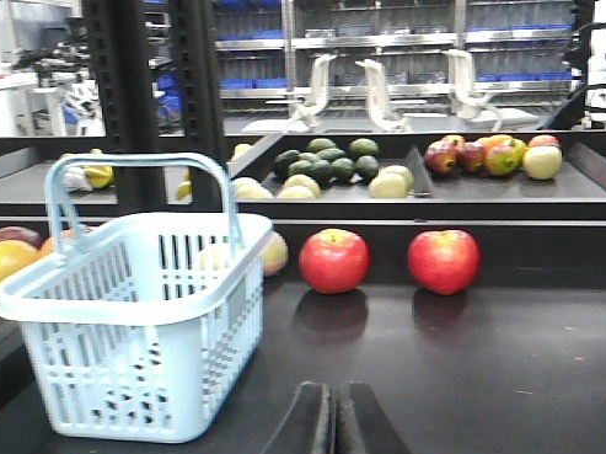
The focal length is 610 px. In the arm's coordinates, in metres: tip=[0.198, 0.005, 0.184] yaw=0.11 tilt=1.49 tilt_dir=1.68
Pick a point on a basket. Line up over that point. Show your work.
Basket: at (137, 316)
Spot straight below the gripper: below the picture
Gap right in the picture: about -0.149 m
Gap up in the picture: about 0.324 m
Picture right, in the arm's axes = (cos(yaw), sin(yaw)) = (cos(0.11), sin(0.11)) = (0.994, 0.110)
Picture up, in the arm's axes = (-sin(yaw), cos(yaw)) = (-0.110, 0.994)
Move = gap right * picture right + gap up * picture up = -0.149 * (0.994, 0.110) + 0.324 * (-0.110, 0.994) = (-0.184, 0.306) m
Target = tip + move = (0.198, 0.005) + (-0.184, 0.306) = (0.014, 0.311) m
Length of the move = sqrt((-0.184)^2 + 0.306^2) = 0.357 m
Lined up before moving (within 0.02 m)? 0.357 >= 0.02, so no
